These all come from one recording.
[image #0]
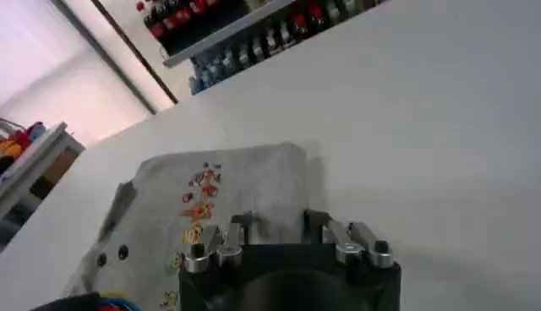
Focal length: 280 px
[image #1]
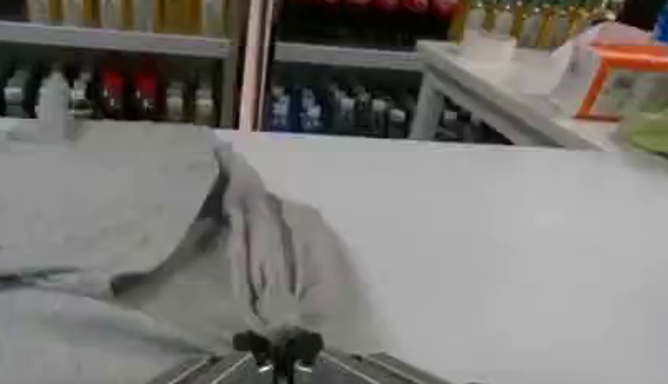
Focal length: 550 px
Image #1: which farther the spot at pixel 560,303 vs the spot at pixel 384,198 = spot at pixel 384,198
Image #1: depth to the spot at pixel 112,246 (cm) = 31.8
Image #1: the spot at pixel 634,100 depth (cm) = 80.5
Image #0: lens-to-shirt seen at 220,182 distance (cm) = 29.9
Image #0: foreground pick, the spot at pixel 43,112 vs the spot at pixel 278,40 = spot at pixel 278,40
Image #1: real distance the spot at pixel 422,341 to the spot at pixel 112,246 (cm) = 19.1
